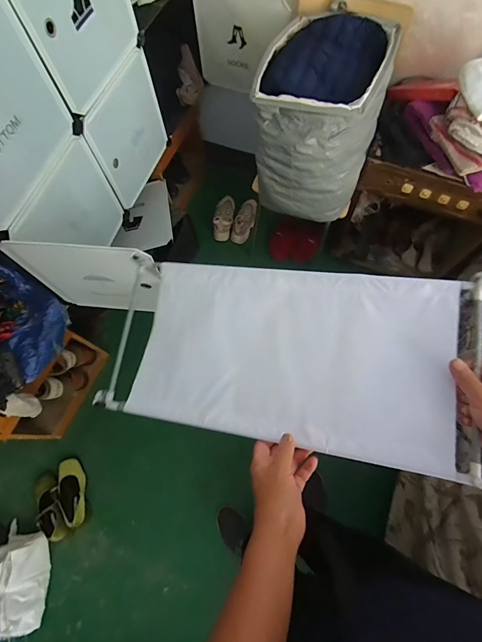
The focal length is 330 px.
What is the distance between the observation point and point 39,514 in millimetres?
1281

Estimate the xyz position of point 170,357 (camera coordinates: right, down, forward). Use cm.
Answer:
(-12.6, 6.4, 59.3)

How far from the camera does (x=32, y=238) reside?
0.796 m

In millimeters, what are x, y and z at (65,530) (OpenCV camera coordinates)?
(-663, 791, 1272)

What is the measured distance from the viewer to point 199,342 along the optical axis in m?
0.591

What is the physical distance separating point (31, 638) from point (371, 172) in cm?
204.9

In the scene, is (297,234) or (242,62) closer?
(242,62)

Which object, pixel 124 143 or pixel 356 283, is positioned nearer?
pixel 356 283

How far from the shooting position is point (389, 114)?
108.8 centimetres

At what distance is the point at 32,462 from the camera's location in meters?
1.489

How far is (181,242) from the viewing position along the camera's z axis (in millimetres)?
1498

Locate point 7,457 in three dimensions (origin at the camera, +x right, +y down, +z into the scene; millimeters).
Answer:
(-1031, 604, 1481)

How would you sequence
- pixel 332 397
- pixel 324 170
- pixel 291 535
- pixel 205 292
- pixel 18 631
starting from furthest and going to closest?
pixel 18 631 → pixel 324 170 → pixel 205 292 → pixel 332 397 → pixel 291 535

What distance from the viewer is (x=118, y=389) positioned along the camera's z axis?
608mm

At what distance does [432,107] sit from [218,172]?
44.39 inches

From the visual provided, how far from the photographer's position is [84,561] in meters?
1.286

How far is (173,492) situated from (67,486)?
424 mm

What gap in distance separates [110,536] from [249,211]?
1592 millimetres

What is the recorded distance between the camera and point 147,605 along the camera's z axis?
1216 millimetres

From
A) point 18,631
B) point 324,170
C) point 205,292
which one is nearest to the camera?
point 205,292

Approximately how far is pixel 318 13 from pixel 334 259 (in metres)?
0.953

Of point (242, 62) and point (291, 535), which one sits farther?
point (242, 62)

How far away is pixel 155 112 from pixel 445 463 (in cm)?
129.6
